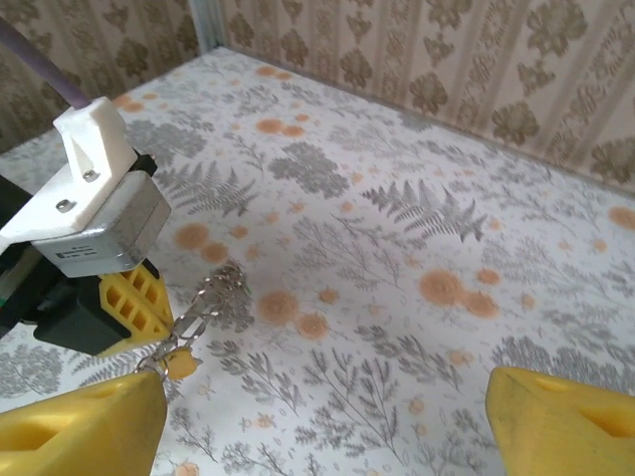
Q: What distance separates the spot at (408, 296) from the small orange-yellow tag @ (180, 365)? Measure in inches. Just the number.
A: 9.1
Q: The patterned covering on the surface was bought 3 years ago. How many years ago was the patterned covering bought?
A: 3 years ago
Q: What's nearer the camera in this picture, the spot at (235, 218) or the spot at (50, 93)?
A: spot at (235, 218)
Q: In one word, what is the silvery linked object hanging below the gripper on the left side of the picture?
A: Chain
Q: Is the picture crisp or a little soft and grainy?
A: The picture is a little soft and grainy.
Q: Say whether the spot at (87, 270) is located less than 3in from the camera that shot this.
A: no
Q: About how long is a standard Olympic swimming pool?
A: A standard Olympic swimming pool is 50 metres long.
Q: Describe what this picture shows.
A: A gripper with yellow and black parts is holding a metal chain over a surface covered in a plant-patterned print, beside a patterned wall.
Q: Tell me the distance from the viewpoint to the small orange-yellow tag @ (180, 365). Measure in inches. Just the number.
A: 11.5
